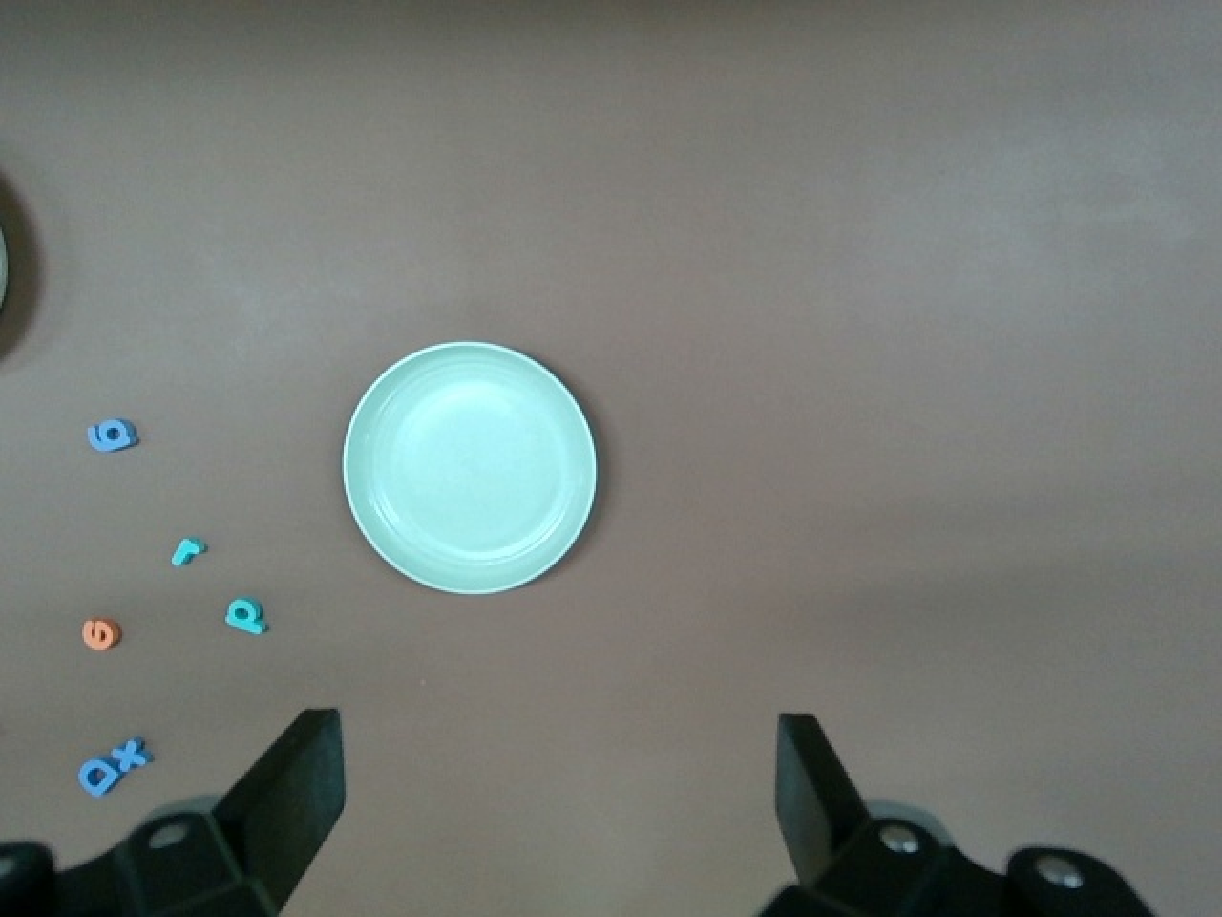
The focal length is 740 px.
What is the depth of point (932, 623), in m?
0.611
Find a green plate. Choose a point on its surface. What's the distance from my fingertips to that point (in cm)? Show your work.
Where the fingertips would meet: pixel (567, 730), depth ~ 16.4 cm
Green plate: pixel (472, 469), depth ~ 59.6 cm
Ahead = object depth - fingertip depth = 59.6 - 16.4 = 43.2 cm
Right of the fingertips ~ -10.5 cm
Down from the fingertips ~ -5.4 cm
Distance = sqrt(ahead**2 + right**2 + down**2) = sqrt(43.2**2 + (-10.5)**2 + (-5.4)**2) = 44.8 cm
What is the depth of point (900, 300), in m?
0.579
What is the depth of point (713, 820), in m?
0.637
